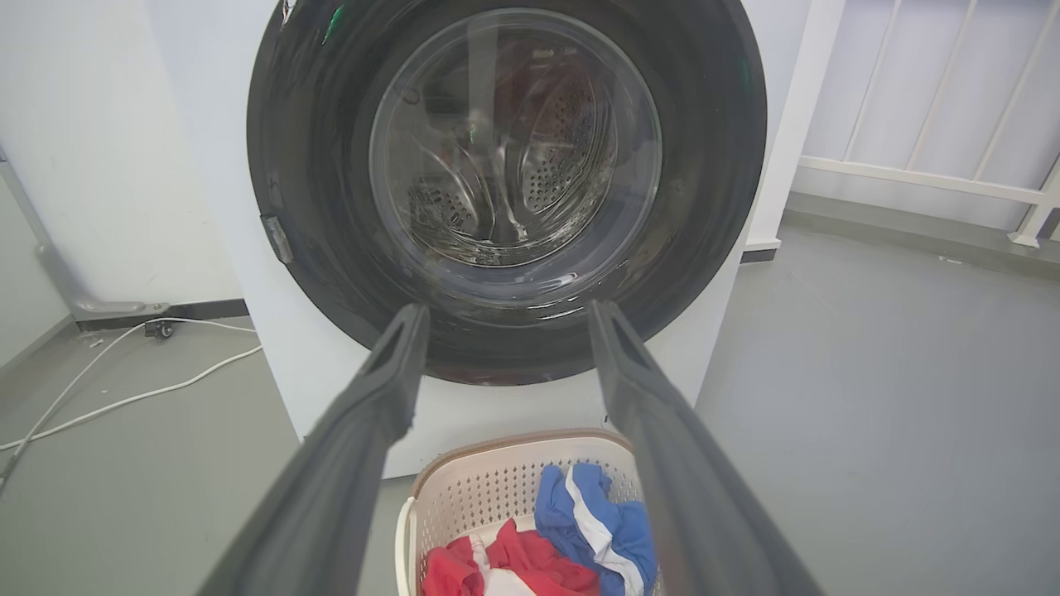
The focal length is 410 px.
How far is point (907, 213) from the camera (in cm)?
163.2
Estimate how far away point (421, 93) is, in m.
0.386
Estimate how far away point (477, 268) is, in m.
0.508
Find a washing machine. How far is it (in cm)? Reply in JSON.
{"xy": [480, 158], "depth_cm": 44.4}
